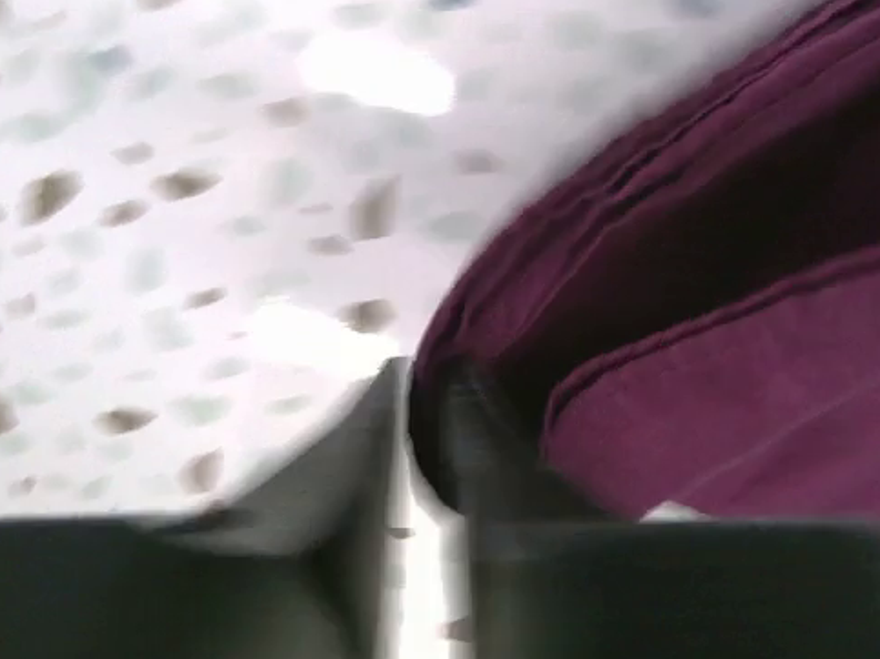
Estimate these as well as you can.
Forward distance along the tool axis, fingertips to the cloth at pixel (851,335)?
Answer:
2.2 in
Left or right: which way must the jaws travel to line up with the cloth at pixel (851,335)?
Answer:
right
